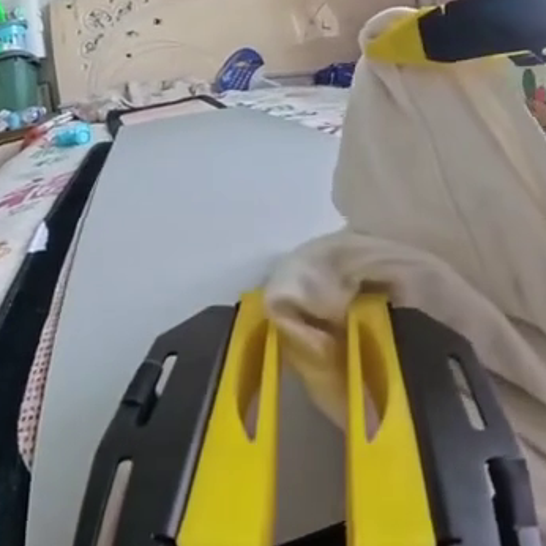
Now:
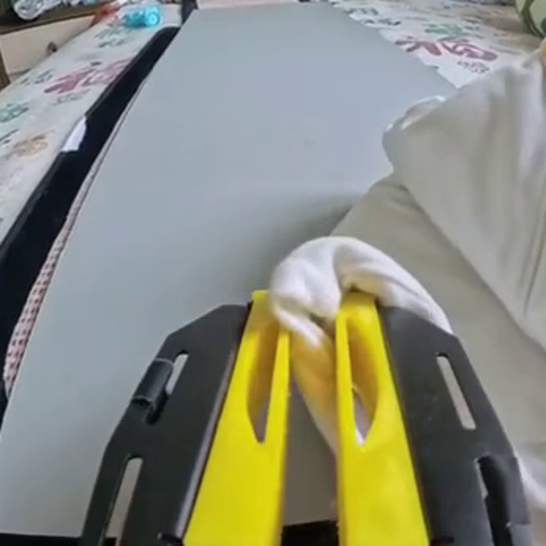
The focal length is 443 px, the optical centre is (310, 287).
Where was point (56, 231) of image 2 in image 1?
[42, 317]
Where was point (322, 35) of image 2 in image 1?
[249, 131]
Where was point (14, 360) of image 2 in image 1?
[28, 435]
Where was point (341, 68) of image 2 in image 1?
[276, 155]
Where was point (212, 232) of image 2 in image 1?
[202, 297]
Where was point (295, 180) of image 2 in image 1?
[266, 246]
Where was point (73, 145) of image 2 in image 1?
[39, 246]
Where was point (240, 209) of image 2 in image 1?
[222, 275]
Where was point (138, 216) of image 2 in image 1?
[124, 295]
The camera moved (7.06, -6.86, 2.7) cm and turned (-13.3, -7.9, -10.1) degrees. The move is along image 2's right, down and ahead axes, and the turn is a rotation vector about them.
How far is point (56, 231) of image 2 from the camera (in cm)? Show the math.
In image 1: (42, 317)
Lens distortion: too large to triangulate
Depth ≈ 55.3 cm
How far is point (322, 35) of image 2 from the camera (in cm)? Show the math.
In image 1: (249, 131)
Lens distortion: too large to triangulate
Depth ≈ 133.9 cm
